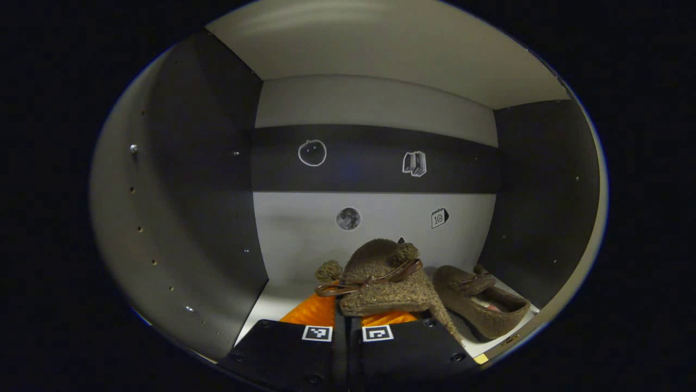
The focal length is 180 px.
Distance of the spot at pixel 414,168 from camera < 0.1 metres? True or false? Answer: false
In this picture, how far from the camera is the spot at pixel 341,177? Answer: 26 centimetres
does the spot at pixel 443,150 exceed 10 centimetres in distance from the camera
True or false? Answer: true
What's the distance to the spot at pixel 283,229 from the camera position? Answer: 28 centimetres
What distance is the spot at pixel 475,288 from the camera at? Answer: 17 centimetres
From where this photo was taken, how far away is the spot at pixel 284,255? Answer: 29 centimetres
